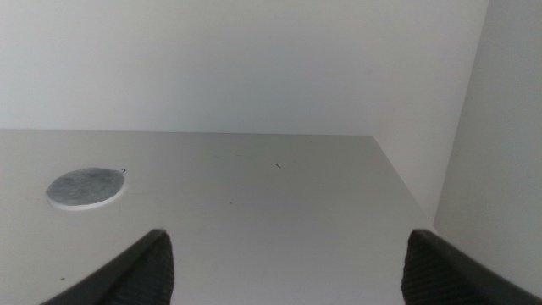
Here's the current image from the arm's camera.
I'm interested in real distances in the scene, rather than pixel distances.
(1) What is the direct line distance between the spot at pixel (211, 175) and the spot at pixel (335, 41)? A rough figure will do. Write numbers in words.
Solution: two hundred ninety millimetres
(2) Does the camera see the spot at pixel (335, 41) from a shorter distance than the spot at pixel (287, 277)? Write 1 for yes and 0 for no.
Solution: 0
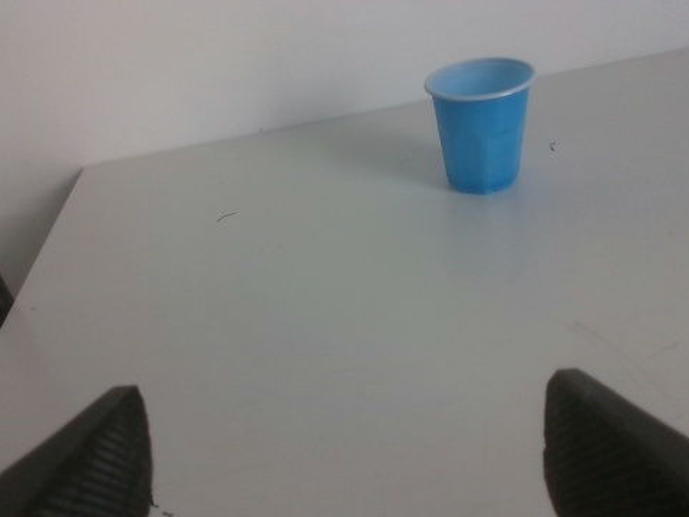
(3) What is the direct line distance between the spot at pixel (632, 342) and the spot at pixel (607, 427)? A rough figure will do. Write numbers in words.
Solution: two hundred forty-eight millimetres
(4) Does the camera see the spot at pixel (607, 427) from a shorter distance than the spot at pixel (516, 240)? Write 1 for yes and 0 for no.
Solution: 1
